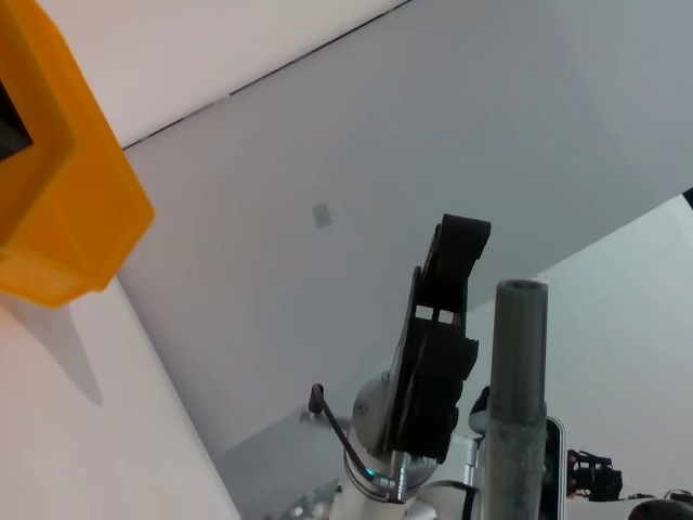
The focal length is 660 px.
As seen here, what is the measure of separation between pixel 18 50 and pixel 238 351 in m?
0.497

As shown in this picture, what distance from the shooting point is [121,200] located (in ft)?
1.597

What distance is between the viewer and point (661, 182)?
86.1cm

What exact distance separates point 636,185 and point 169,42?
598 mm

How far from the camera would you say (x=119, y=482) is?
0.495 m

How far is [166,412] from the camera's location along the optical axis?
0.702 m

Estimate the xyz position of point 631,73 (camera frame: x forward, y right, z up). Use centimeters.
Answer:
(87.9, 38.7, 25.0)

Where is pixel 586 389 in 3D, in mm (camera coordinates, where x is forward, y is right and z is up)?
(2248, 837, -430)

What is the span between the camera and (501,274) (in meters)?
0.839

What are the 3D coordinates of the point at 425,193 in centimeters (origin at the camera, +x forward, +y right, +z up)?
(84.5, 11.1, 8.9)

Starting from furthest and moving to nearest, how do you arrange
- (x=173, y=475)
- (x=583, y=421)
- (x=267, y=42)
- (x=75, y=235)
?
1. (x=583, y=421)
2. (x=267, y=42)
3. (x=173, y=475)
4. (x=75, y=235)

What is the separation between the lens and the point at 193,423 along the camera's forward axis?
2.615 feet

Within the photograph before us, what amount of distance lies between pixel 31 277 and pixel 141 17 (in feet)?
1.029

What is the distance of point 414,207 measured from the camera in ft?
2.765

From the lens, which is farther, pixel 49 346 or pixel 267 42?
pixel 267 42

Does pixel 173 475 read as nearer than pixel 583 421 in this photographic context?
Yes

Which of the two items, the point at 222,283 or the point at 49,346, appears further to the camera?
the point at 222,283

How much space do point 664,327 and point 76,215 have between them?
2.280 metres

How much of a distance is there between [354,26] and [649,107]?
1.312 feet

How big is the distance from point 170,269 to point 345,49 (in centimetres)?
36.4

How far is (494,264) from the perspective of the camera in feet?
2.753

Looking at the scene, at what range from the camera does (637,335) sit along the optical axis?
2.303 m

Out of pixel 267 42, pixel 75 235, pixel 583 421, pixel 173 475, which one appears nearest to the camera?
pixel 75 235
